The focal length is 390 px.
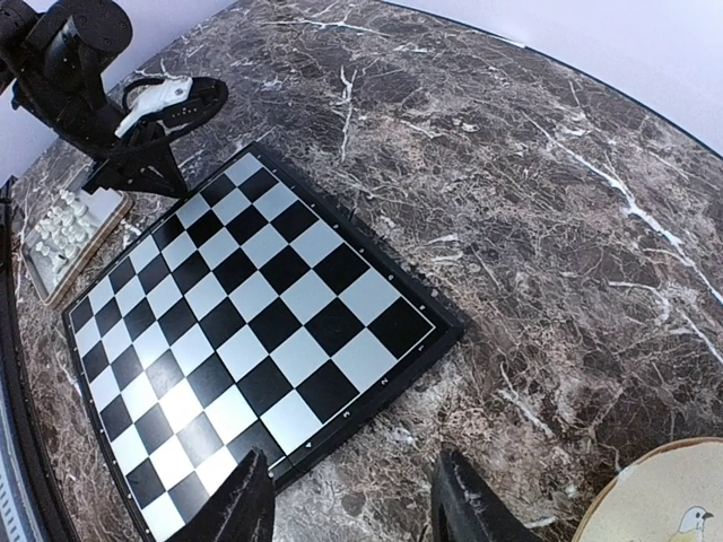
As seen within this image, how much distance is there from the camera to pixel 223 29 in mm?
599

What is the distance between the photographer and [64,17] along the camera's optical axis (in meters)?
0.180

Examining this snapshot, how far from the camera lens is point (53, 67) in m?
0.204

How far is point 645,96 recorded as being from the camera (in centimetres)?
32.4

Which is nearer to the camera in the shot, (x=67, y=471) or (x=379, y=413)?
(x=379, y=413)

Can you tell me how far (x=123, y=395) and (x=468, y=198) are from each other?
33.0 cm

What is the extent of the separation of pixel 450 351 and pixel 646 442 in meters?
0.156

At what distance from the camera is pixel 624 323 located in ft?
0.752

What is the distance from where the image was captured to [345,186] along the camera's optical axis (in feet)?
1.117

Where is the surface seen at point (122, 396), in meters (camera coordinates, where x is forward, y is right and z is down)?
(0.272, -0.190, 0.104)

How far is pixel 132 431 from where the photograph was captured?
0.838 ft

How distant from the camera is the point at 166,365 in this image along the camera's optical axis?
0.277m

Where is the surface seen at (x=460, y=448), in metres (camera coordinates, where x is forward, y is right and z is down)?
(0.222, 0.069, 0.112)

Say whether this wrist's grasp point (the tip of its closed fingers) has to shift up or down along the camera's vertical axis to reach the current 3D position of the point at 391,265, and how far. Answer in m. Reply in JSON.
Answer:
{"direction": "up", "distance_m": 0.056}

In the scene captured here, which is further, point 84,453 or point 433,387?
point 84,453

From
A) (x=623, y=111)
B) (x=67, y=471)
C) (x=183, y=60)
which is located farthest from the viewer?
(x=183, y=60)

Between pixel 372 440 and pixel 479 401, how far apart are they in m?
0.074

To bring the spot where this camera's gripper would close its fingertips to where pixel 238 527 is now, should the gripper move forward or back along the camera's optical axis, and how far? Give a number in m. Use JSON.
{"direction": "back", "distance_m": 0.027}

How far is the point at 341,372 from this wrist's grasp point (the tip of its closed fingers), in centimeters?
15.3

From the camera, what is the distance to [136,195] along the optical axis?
0.414 meters

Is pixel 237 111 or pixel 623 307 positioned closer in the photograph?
pixel 623 307

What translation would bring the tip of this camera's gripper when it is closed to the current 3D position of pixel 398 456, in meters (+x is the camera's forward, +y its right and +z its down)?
(0.135, 0.030, 0.066)

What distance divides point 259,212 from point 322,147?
10.0 centimetres

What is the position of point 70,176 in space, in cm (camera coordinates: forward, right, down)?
(49.4, -44.7, -15.2)

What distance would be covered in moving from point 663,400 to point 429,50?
441 millimetres

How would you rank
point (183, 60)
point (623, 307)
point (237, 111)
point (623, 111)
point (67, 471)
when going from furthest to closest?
1. point (183, 60)
2. point (237, 111)
3. point (623, 111)
4. point (67, 471)
5. point (623, 307)

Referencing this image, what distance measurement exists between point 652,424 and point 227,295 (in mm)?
328
